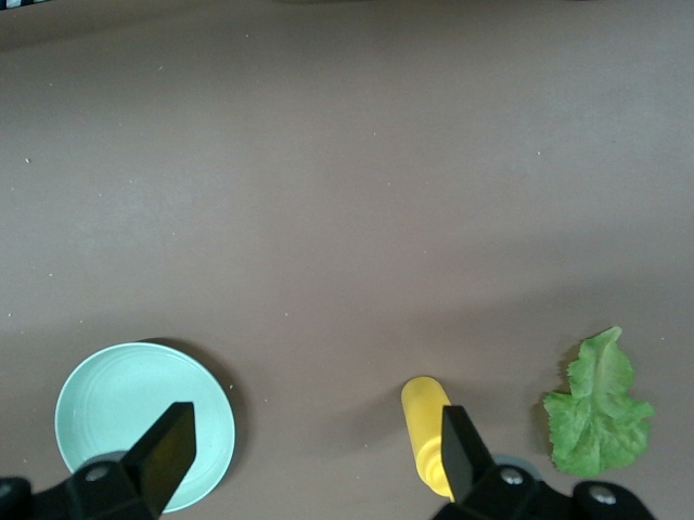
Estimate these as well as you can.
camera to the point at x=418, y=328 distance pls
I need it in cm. Depth: 46.1cm.
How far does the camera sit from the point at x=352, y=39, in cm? I'd estimate 42.8cm.
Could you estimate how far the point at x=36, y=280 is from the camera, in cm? Somewhere near 46.6cm.
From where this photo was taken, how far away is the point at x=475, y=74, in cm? That's 42.9cm.
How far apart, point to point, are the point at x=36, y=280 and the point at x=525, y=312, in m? Close to 0.544m.
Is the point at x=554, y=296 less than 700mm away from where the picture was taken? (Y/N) Y
